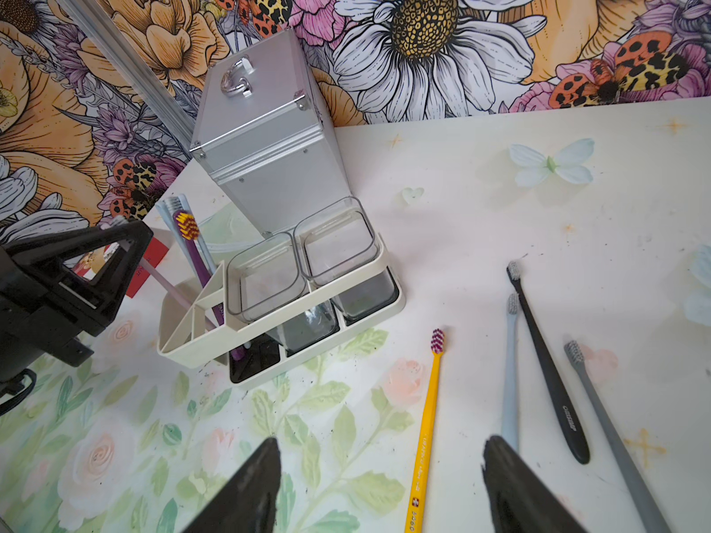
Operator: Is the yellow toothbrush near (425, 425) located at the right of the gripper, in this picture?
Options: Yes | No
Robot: Yes
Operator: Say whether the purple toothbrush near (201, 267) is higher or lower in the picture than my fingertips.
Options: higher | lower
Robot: higher
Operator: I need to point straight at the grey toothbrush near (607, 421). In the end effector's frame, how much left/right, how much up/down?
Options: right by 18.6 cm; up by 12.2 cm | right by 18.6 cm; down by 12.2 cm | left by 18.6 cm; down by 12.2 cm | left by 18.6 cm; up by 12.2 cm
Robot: right by 18.6 cm; down by 12.2 cm
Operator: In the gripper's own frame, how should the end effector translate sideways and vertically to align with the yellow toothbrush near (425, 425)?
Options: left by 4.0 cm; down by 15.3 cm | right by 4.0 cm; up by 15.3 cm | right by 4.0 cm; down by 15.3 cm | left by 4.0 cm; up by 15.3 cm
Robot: right by 4.0 cm; down by 15.3 cm
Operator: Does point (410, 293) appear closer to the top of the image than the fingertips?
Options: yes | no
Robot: yes
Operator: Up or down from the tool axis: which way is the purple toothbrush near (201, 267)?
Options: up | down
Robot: down
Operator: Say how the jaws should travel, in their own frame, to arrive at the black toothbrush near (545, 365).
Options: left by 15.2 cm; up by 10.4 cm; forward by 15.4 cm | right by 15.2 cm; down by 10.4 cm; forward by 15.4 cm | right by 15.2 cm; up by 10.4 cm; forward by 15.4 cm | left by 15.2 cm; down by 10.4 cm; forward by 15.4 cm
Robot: right by 15.2 cm; down by 10.4 cm; forward by 15.4 cm
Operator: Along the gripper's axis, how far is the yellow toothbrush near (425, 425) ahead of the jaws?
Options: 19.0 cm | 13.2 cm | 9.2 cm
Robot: 13.2 cm
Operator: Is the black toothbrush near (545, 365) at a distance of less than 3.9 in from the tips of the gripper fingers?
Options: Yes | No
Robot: No
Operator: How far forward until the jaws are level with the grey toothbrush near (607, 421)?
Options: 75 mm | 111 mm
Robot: 111 mm
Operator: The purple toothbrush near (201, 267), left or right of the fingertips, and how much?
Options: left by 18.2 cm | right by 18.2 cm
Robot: left by 18.2 cm
